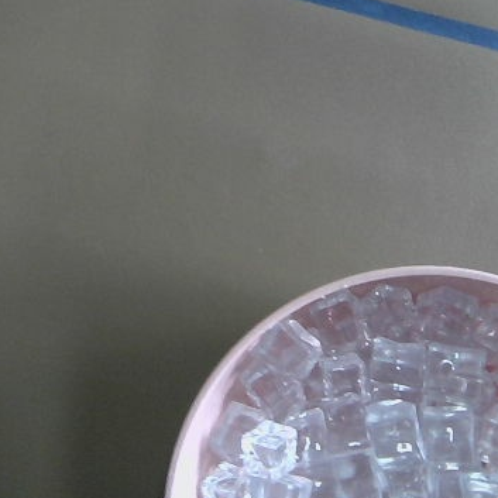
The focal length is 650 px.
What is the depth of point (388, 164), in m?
0.35
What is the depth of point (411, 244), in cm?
34.7
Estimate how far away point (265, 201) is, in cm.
35.0
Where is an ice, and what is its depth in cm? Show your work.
Position in the image: (268, 445)
Edges: (241, 448), (295, 448)
Size in pixels = 295 - 241 = 54 px
Physical size: about 2.4 cm
Depth = focal length * physical size / size in pixels = 650 * 2.4 / 54 = 28.9 cm
